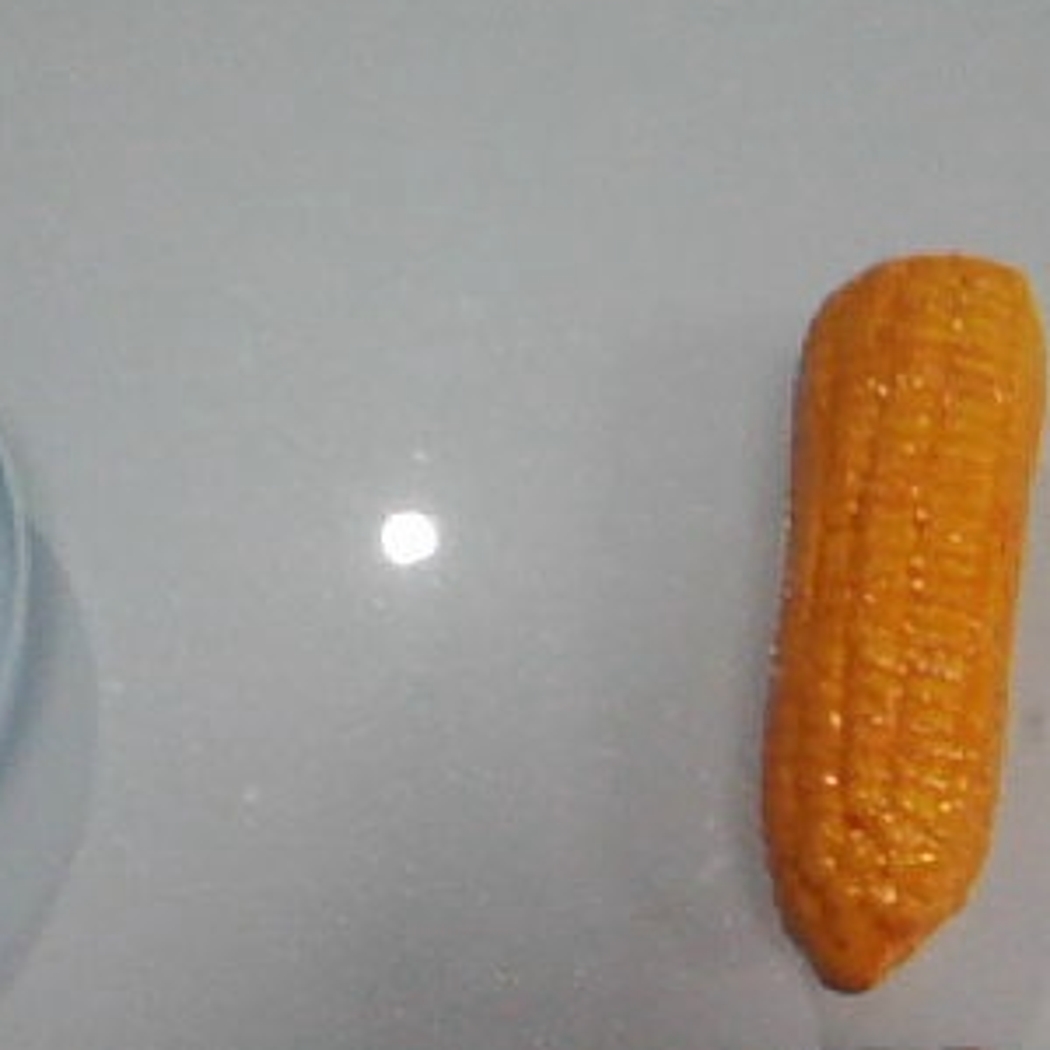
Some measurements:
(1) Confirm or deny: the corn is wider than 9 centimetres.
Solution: nope
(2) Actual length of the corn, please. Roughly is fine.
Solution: 13 centimetres
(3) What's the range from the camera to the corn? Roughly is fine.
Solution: 29 centimetres
